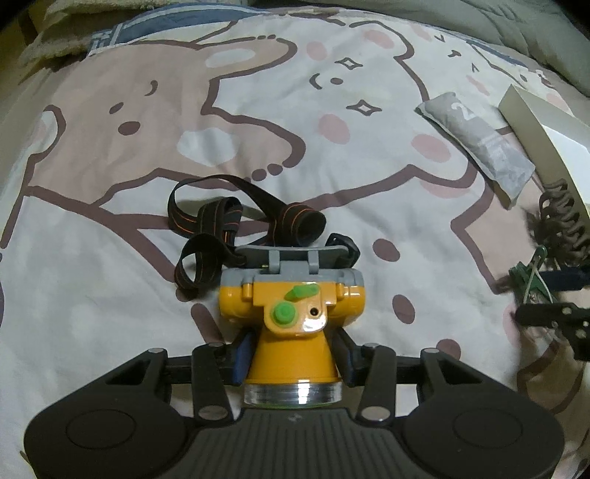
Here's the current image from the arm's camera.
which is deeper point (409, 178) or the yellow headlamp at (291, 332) Point (409, 178) sits farther back.
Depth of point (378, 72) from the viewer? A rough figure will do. I'd estimate 27 centimetres.
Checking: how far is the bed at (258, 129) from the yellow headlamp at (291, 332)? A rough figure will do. Roughly 20 centimetres in a straight line.
